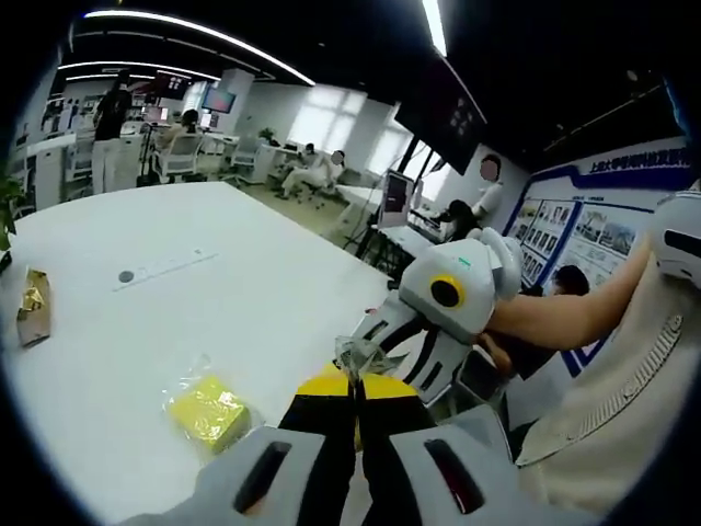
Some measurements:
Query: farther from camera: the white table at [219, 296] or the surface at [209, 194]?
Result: surface at [209, 194]
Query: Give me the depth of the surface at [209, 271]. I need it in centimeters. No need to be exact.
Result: 47
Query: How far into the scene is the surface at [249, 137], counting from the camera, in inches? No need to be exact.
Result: 125
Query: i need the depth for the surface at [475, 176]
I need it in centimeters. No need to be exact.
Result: 397
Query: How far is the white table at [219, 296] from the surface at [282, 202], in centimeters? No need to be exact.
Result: 347
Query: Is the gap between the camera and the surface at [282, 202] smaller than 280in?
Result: yes
